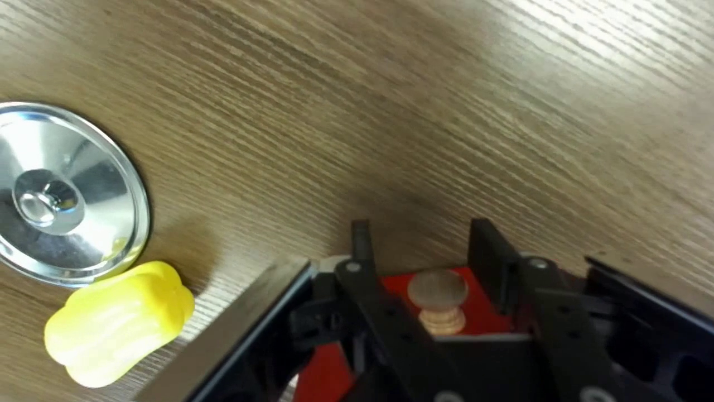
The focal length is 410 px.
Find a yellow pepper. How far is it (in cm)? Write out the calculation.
Position in the image: (125, 314)
Opposite edges: (92, 284), (144, 356)
Span in the image = √((144 - 92)² + (356 - 284)²) = 89 px
Actual span ≈ 4.4 cm
Depth = focal length × actual span / span in the image = 410 × 4.4 / 89 = 20.3 cm
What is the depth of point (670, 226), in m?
0.204
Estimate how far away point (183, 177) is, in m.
0.204
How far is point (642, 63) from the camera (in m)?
0.177
